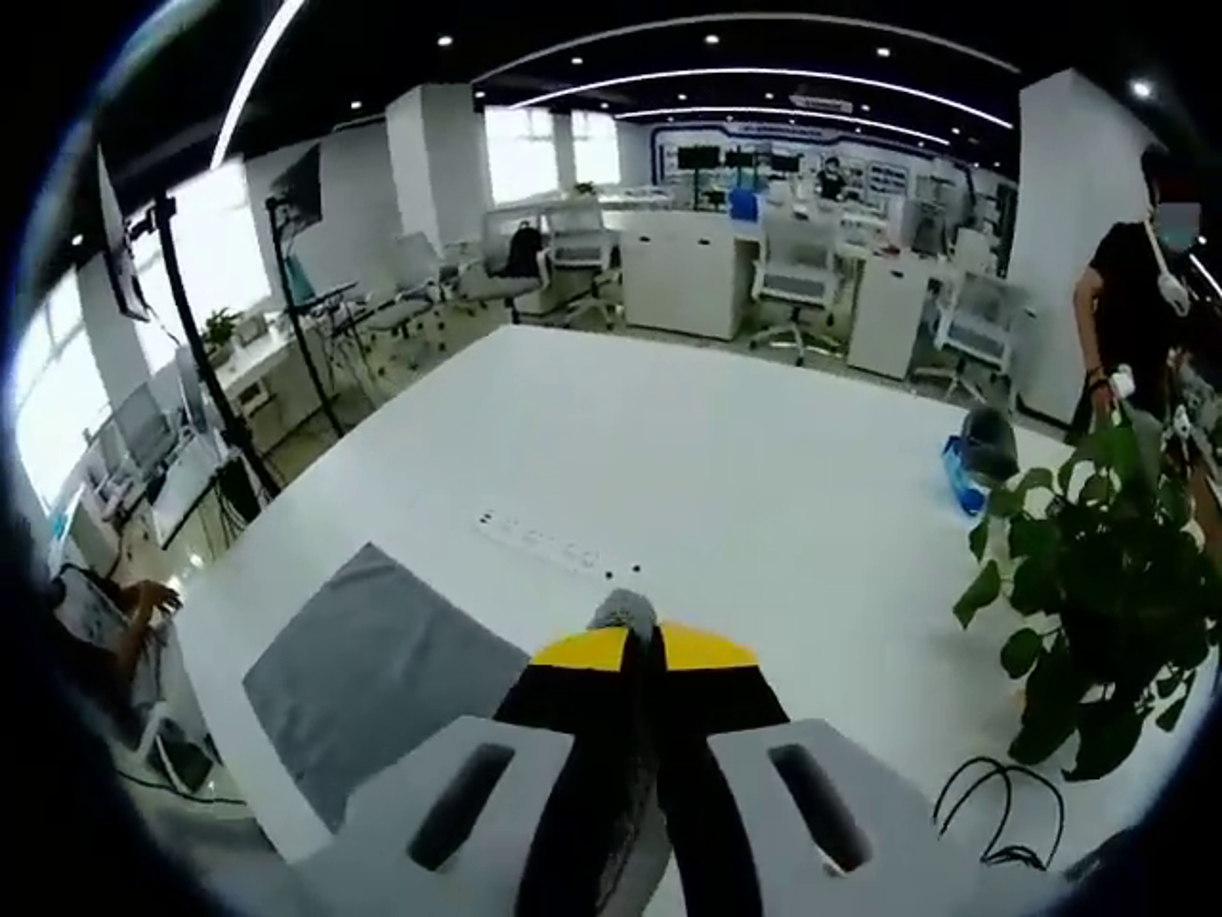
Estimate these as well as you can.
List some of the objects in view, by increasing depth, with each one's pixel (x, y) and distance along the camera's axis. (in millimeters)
1. gray cloth: [377, 661]; 358 mm
2. blue plastic object: [970, 497]; 456 mm
3. white power strip: [508, 530]; 522 mm
4. white cabinet: [892, 291]; 1868 mm
5. white office chair: [795, 266]; 2067 mm
6. white cabinet: [684, 272]; 2419 mm
7. white office chair: [579, 235]; 2513 mm
8. blue plastic object: [743, 201]; 2655 mm
9. computer monitor: [697, 157]; 4383 mm

